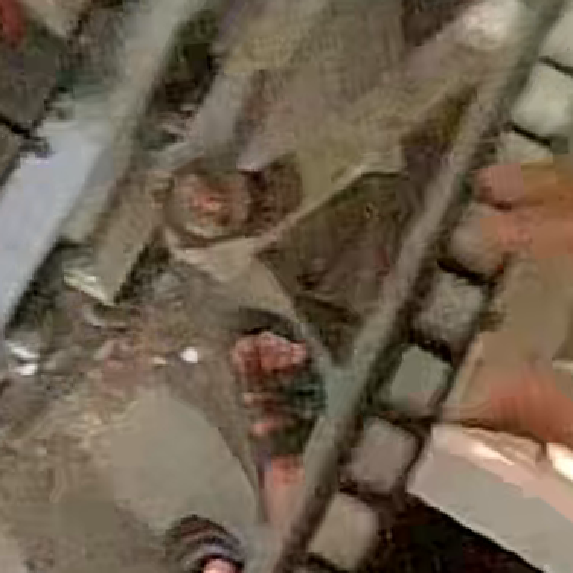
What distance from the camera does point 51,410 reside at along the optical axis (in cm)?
145.4

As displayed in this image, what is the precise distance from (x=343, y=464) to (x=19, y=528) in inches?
35.86

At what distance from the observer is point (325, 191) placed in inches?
33.61

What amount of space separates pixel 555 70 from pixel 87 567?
1013 millimetres

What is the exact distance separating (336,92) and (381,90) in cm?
3.4

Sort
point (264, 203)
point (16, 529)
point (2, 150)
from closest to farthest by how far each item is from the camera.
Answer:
point (2, 150), point (264, 203), point (16, 529)

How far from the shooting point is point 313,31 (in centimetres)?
83.4

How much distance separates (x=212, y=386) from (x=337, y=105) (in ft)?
2.418

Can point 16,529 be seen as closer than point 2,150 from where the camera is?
No

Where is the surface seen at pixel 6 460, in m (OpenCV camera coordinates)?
(-0.333, 0.208, 1.432)

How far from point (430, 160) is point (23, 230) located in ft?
1.160

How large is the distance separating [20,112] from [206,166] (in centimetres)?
19.3

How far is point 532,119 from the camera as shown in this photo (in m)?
0.663

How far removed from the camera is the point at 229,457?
5.078ft

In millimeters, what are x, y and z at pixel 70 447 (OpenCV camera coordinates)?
(-263, 196, 1470)

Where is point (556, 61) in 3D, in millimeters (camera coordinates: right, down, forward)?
(146, -122, 661)

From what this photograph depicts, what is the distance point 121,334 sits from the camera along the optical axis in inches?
58.38

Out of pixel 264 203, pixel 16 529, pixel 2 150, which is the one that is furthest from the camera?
pixel 16 529

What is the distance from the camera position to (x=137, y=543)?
4.945 ft

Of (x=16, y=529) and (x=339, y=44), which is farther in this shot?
(x=16, y=529)

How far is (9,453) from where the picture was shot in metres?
1.436

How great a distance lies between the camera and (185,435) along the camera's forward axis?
5.007 feet
